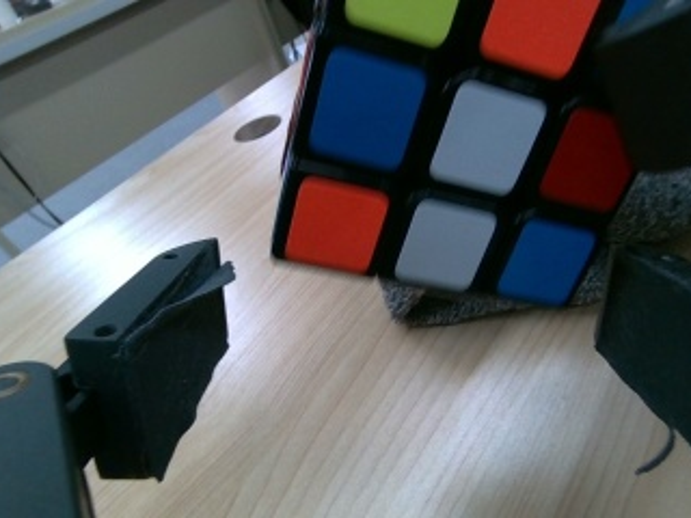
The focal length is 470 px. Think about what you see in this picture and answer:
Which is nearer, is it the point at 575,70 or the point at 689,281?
the point at 689,281

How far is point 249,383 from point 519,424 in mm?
124

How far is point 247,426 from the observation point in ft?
0.685

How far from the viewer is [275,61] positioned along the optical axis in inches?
72.30

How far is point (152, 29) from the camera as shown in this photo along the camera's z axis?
1.494 metres

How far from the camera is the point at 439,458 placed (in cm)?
17.2

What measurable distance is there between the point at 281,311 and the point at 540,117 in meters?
0.181

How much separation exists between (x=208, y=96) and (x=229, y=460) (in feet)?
6.090

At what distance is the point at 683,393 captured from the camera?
0.076 metres

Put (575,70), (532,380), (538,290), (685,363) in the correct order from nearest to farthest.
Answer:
(685,363) → (575,70) → (538,290) → (532,380)

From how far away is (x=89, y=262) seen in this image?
14.36 inches

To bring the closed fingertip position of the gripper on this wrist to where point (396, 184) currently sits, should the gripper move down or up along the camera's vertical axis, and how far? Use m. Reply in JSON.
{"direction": "up", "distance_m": 0.025}

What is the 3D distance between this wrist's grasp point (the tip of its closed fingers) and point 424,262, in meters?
0.012

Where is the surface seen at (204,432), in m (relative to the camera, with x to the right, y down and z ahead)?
(-0.064, 0.079, 0.214)

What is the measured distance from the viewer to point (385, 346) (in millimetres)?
217

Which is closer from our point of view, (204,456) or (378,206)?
(378,206)

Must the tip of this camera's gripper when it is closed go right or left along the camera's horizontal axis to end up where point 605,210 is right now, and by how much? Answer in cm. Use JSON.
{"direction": "right", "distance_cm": 5.2}

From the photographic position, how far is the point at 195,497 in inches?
7.54

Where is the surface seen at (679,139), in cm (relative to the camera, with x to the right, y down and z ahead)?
(6.5, -2.3, 8.8)

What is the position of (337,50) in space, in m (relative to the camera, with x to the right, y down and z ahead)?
(-0.002, -0.044, 0.098)

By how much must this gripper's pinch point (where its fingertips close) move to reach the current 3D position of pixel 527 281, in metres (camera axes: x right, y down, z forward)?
(0.035, -0.001, 0.011)

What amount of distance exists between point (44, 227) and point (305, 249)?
1.631 metres

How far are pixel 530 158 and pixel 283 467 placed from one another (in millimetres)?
150

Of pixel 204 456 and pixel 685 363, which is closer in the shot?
pixel 685 363

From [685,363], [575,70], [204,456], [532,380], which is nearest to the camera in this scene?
[685,363]

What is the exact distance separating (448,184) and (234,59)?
1813 millimetres

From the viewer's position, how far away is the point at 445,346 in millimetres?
206
